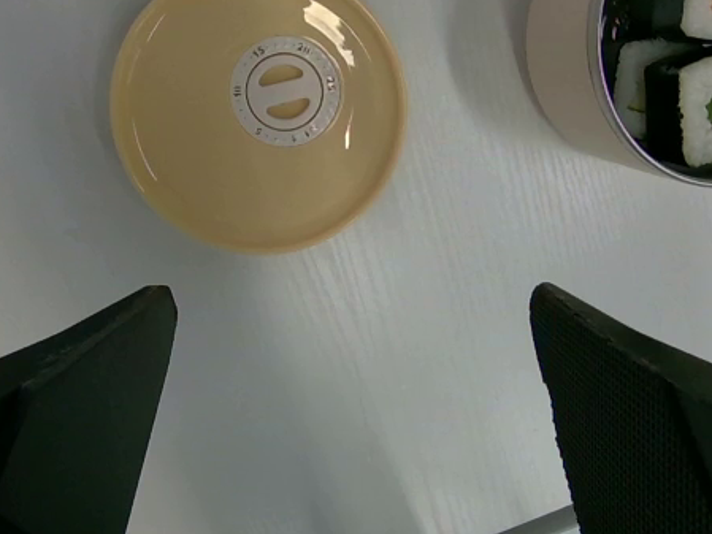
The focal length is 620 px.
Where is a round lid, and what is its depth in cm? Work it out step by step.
Pixel: (259, 105)
Opposite edges: (152, 1), (362, 210)
Apparent size = √((362 − 152)² + (210 − 1)²) = 296 px
Actual size ≈ 11.4 cm
Distance from the camera = focal length × actual size / apparent size = 620 × 11.4 / 296 = 23.9 cm
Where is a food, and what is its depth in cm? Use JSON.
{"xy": [709, 116], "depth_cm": 23.4}
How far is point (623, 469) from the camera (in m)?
0.097
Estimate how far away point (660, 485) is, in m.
0.085
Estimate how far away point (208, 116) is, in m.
0.243
